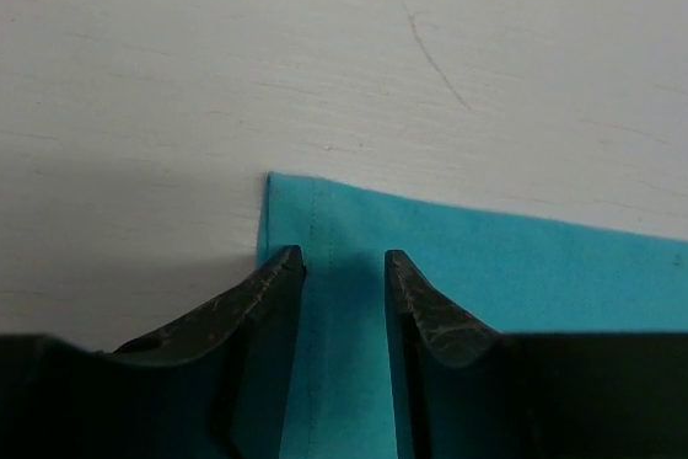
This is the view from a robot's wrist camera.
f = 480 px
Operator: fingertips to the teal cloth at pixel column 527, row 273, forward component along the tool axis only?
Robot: Approx. 0.012m.
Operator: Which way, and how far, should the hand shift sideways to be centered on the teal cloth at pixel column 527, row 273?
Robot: 0.068m right.
